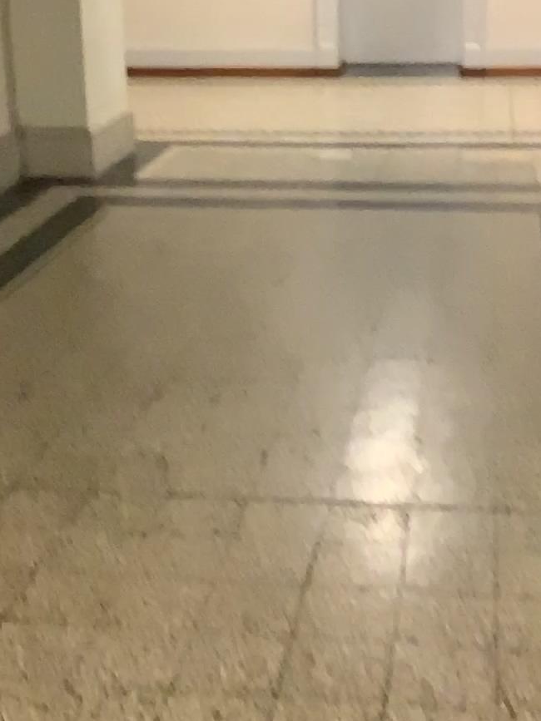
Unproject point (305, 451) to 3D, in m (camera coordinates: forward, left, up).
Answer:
(3.57, -0.09, -0.24)

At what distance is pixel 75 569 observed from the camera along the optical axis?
118 inches

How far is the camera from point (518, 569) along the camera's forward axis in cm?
295

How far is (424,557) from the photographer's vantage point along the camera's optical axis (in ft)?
9.88

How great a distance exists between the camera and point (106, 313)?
15.6 feet

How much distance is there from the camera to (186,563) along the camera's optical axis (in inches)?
118

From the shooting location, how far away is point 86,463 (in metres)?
3.53

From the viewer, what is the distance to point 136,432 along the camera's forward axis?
372 centimetres

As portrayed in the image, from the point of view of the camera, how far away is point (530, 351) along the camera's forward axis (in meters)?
4.26

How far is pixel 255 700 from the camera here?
2.52 metres
